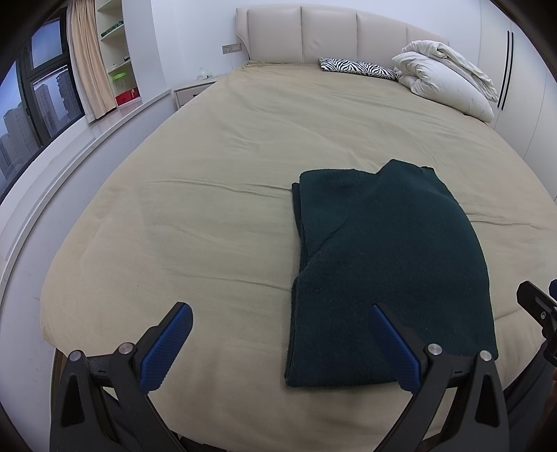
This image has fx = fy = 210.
farther from camera (the nightstand at (x=190, y=92) vs the dark green knit garment at (x=383, y=264)) ... the nightstand
Euclidean distance the nightstand at (x=190, y=92) to the spot at pixel (x=233, y=84) ... 37.8 in
deeper of the spot at pixel (x=281, y=309) and the spot at pixel (x=151, y=217) ... the spot at pixel (x=151, y=217)
the beige bed at (x=209, y=209) camera range ... 11.4 in
foreground pick, the spot at pixel (x=218, y=360) vs the spot at pixel (x=213, y=292) ... the spot at pixel (x=218, y=360)
depth reading for the spot at pixel (x=149, y=105) ... 46.4 in
the spot at pixel (x=151, y=106) depth from viewpoint ... 47.2 in
